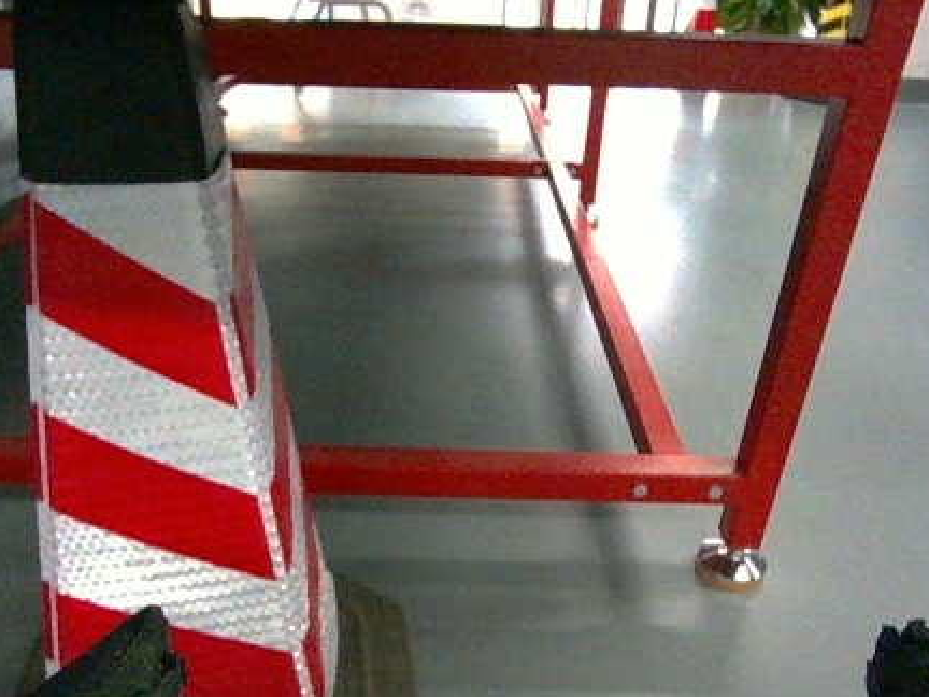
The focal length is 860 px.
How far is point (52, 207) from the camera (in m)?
0.478
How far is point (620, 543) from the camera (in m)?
1.052
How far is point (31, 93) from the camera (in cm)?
45.7
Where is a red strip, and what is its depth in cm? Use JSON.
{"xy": [99, 295], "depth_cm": 49.9}
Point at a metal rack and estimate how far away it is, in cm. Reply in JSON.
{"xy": [854, 76], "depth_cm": 69.1}
